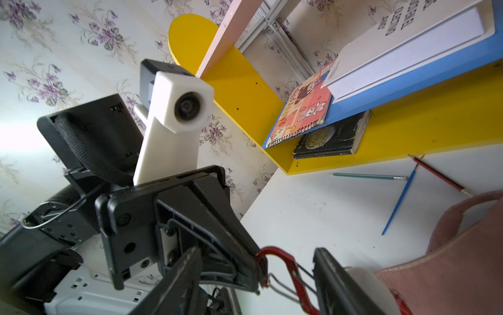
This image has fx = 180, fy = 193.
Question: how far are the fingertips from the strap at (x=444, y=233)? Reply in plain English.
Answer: I estimate 28.6 cm.

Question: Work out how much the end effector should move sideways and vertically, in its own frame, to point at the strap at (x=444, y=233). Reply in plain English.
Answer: Go 24.8 cm to the right and 9.8 cm down.

